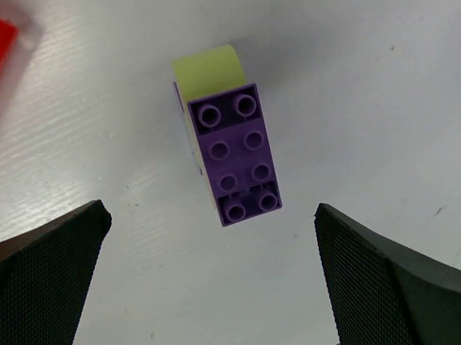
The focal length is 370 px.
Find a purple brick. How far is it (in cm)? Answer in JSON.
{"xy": [230, 128], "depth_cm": 15.9}
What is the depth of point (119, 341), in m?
0.300
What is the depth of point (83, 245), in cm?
12.7
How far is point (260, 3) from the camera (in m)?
0.235
